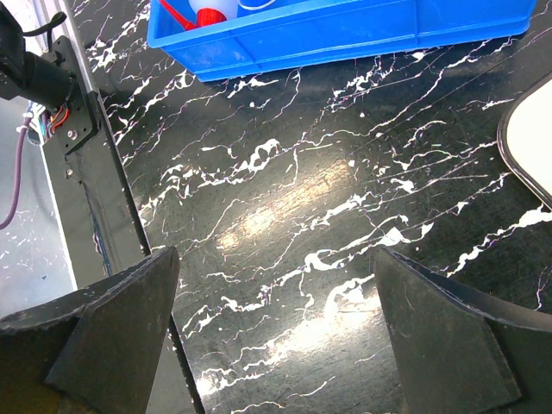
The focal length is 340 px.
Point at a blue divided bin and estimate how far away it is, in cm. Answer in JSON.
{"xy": [307, 32], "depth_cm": 30.4}
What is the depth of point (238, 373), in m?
0.342
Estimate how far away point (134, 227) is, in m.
0.425
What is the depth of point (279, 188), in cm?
35.3
